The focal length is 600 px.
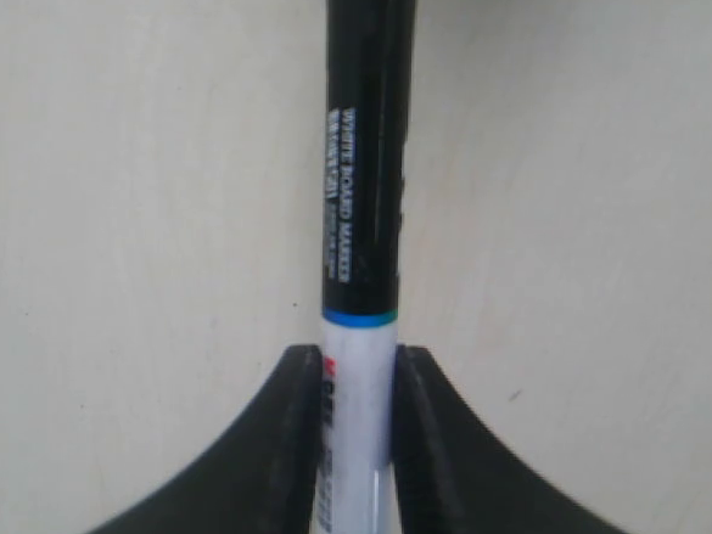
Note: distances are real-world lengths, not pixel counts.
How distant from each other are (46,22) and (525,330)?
14.5 centimetres

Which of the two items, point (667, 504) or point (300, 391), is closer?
point (300, 391)

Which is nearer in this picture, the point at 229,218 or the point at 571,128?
the point at 571,128

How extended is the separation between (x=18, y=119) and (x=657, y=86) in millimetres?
162

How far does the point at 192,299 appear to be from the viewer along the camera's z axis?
0.173 meters

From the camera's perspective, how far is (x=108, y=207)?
0.168m

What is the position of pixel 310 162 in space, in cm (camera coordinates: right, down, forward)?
(-1.1, -2.6, 14.9)

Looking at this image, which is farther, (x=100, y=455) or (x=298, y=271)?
(x=100, y=455)

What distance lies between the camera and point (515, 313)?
15.1cm

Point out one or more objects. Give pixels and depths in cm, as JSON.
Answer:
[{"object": "marker", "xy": [362, 209], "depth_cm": 9.4}]

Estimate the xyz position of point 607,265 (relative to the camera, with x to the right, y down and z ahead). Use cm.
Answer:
(5.9, 0.0, 14.1)

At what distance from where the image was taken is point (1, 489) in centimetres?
22.2

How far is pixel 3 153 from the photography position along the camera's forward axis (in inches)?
6.70

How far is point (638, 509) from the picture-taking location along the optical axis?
0.534 ft

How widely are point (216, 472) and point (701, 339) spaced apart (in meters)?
0.119

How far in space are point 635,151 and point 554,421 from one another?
7.2 centimetres

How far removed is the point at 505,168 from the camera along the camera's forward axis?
13.8cm

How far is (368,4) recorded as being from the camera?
0.284 feet
